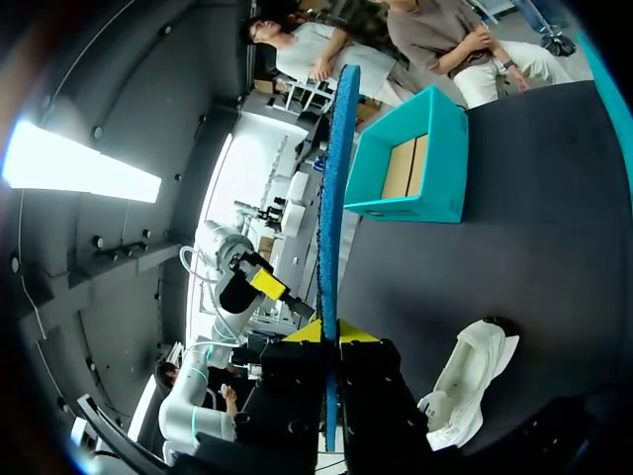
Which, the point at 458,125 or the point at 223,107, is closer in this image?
the point at 458,125

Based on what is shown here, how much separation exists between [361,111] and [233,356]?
19.912 ft

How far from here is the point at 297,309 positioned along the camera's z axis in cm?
32.2

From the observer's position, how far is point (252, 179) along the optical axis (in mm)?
4311

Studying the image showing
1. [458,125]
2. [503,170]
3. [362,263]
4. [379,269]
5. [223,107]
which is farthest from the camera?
[223,107]

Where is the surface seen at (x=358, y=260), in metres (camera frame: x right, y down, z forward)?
(0.099, 0.064, 0.776)

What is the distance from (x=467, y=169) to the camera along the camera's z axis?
1.265 ft

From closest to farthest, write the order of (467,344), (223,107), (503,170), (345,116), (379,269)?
(345,116), (467,344), (503,170), (379,269), (223,107)

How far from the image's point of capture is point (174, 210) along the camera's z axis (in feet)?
12.32

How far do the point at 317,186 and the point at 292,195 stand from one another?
0.76 meters

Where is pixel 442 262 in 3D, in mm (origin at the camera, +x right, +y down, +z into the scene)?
(245, 43, 415)

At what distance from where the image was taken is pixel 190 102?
266.1cm

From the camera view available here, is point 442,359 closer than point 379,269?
Yes

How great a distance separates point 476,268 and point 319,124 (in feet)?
11.42

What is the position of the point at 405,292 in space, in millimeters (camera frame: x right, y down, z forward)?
(188, 126, 504)

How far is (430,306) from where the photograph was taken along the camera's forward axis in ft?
1.35

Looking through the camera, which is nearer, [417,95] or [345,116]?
[345,116]

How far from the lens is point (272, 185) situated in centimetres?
392.2

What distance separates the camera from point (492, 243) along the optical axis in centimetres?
30.6

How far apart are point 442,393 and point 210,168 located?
16.723 ft

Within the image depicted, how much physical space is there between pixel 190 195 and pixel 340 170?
508.8 centimetres

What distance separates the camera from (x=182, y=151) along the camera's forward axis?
3300 millimetres

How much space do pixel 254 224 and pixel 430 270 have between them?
431.4 cm
